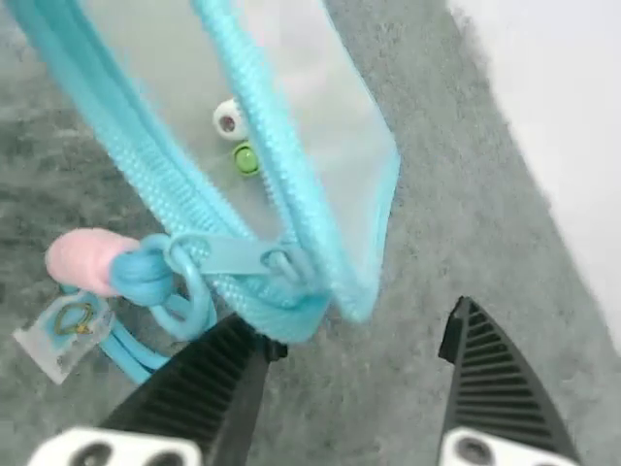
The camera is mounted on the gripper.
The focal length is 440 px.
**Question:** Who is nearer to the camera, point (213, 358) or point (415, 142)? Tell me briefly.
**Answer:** The closer one is point (213, 358).

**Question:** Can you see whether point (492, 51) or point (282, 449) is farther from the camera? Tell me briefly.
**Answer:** Point (492, 51) is the more distant one.

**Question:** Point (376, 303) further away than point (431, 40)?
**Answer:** No.

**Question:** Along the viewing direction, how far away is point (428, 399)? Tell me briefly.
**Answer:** It's about 257 mm away.

